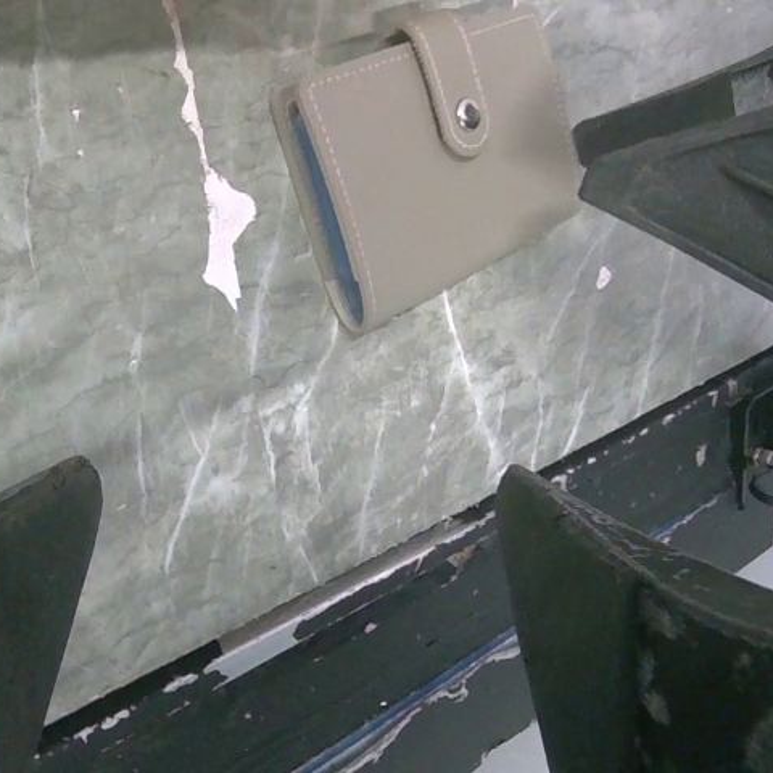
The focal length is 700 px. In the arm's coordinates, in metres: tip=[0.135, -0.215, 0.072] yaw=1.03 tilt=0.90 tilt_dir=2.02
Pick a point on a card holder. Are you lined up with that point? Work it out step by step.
Card holder: at (422, 129)
Going straight down, the gripper lands at: (173, 417)
Gap right in the picture ≈ 0.072 m
Gap up in the picture ≈ 0.085 m
Picture right, in the arm's axes = (cos(yaw), sin(yaw)) = (cos(1.03), sin(1.03)) = (0.515, 0.857)
Picture up, in the arm's axes = (-sin(yaw), cos(yaw)) = (-0.857, 0.515)
Move = gap right × picture right + gap up × picture up = 0.072 × (0.515, 0.857) + 0.085 × (-0.857, 0.515) = (-0.036, 0.105) m
Target = tip + move = (0.135, -0.215) + (-0.036, 0.105) = (0.099, -0.110) m
Length of the move = √((-0.036)² + 0.105²) = 0.111 m
Lined up (within 0.02 m)? 0.111 ≥ 0.02, so no
